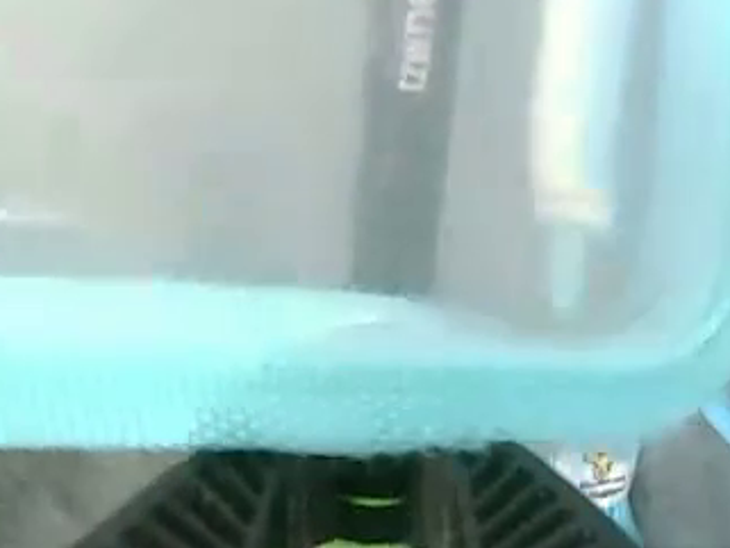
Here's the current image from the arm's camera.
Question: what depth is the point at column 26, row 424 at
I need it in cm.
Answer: The point at column 26, row 424 sits about 12.0 cm away.

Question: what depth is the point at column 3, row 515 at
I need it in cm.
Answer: The point at column 3, row 515 sits about 23.8 cm away.

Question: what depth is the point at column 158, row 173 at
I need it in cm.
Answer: The point at column 158, row 173 sits about 18.5 cm away.

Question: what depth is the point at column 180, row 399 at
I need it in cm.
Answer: The point at column 180, row 399 sits about 11.4 cm away.

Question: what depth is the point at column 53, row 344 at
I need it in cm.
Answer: The point at column 53, row 344 sits about 11.6 cm away.

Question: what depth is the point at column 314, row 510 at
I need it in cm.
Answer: The point at column 314, row 510 sits about 11.8 cm away.

